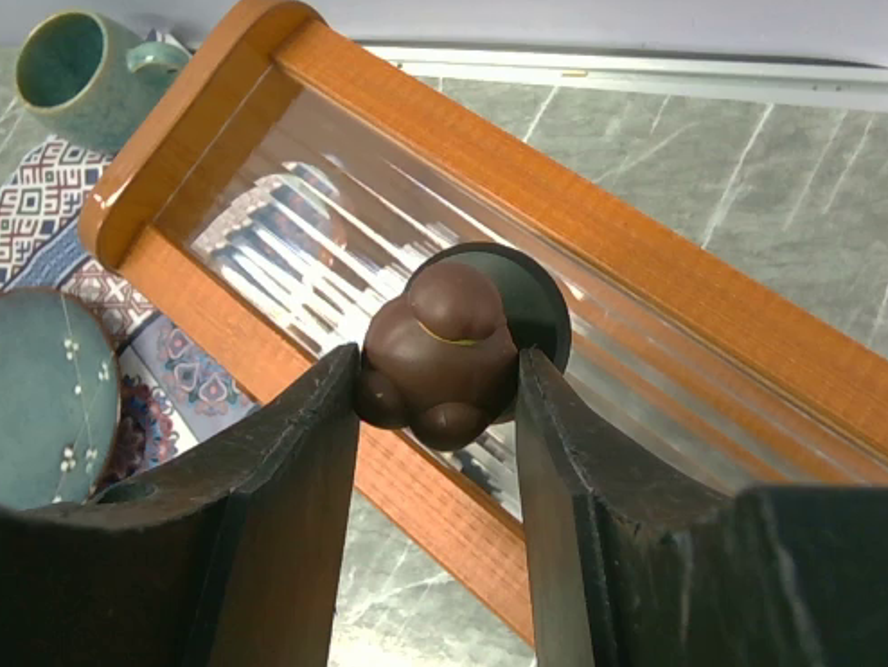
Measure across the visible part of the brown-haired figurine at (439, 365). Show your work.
Physical size: about 3.4 cm
Opposite edges: (412, 432), (478, 271)
Size in the image = sqrt((478 - 412)^2 + (432 - 271)^2) = 174 px
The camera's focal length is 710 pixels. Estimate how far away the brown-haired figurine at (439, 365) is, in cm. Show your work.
Depth = focal length * physical size / size in the image = 710 * 3.4 / 174 = 13.9 cm
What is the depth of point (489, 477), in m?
0.186
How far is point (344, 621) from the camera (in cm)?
47.4
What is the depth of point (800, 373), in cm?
16.8
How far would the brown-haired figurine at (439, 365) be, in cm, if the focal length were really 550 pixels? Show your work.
Depth = focal length * physical size / size in the image = 550 * 3.4 / 174 = 10.7 cm
